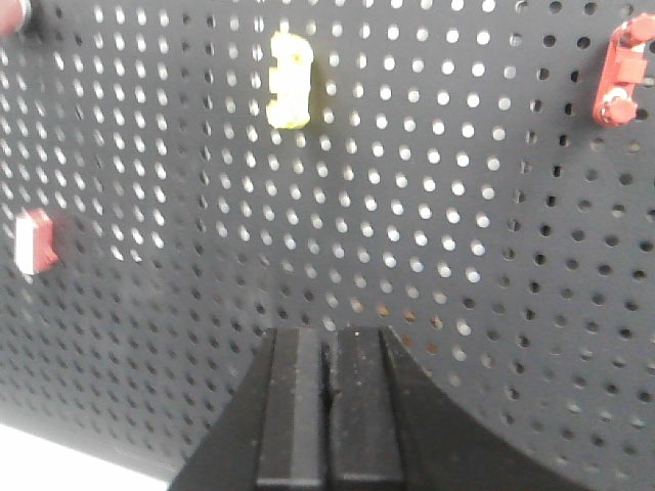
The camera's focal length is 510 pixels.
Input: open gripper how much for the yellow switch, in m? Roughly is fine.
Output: about 0.02 m
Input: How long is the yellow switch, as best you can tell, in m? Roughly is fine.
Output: about 0.05 m
